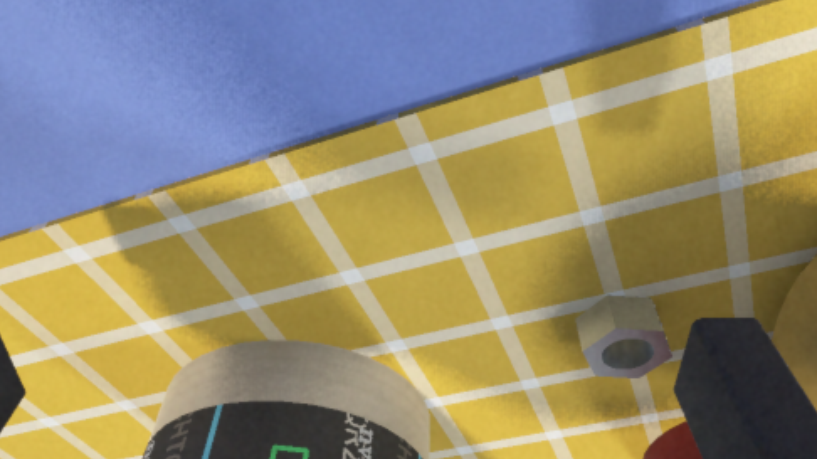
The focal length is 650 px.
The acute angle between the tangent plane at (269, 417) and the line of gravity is 0 deg.
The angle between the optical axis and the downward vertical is 44 deg.
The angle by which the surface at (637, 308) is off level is 90 deg.
